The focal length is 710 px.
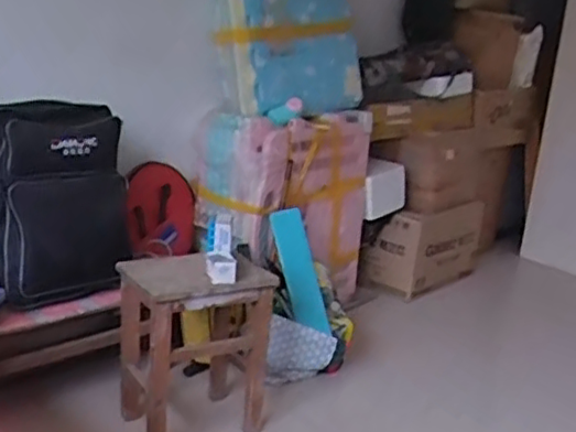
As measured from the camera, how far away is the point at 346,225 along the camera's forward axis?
2.755m

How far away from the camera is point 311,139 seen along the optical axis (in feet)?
7.790

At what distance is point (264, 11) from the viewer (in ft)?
7.725

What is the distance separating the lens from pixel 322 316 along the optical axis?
2.209 meters

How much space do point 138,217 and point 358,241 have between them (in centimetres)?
103.5

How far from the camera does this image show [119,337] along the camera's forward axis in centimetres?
191.0

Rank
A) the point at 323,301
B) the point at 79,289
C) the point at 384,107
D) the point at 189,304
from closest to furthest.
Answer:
the point at 189,304, the point at 79,289, the point at 323,301, the point at 384,107

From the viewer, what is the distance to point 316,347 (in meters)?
2.200

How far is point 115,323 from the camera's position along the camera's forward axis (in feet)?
6.274

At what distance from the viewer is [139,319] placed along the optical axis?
1858mm

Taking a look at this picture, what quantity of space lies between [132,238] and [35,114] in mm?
470

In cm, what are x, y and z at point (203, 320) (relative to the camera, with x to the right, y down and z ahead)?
(-26.1, 32.0, 217.0)

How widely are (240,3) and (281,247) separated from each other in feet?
2.566

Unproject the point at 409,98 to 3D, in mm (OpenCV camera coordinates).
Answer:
(467, -453, 2767)

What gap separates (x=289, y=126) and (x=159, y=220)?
20.95 inches

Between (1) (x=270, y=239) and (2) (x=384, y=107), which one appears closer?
(1) (x=270, y=239)

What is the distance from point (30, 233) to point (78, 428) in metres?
0.520

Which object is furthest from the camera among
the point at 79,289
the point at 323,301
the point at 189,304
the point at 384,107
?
the point at 384,107

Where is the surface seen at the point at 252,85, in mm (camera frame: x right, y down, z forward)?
(-117, -432, 2345)

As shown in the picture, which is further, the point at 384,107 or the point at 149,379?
the point at 384,107

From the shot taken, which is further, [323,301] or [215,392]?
[323,301]

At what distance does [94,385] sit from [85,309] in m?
0.202

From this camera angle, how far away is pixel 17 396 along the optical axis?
1.746m
